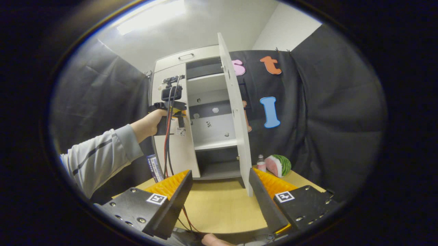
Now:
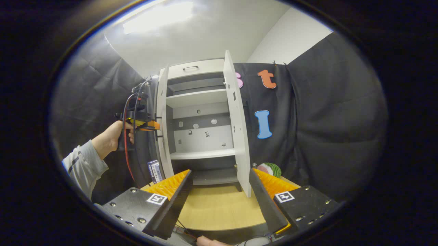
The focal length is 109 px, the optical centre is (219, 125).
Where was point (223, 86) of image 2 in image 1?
[222, 71]
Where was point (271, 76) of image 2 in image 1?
[274, 62]
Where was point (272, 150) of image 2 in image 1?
[281, 141]
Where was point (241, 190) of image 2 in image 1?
[244, 186]
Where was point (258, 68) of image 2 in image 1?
[260, 55]
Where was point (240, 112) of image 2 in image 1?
[235, 90]
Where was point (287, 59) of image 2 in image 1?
[290, 46]
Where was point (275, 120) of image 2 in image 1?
[282, 107]
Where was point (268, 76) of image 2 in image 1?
[272, 62]
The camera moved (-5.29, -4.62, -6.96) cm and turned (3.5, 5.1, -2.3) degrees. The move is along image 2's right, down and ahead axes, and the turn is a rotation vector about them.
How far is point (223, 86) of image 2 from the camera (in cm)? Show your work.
Match in image 1: (222, 71)
Lens distortion: too large to triangulate
Depth by eye ≈ 90.5 cm
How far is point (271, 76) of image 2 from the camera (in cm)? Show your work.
Match in image 1: (274, 62)
Lens distortion: too large to triangulate
Depth by eye ≈ 102.5 cm
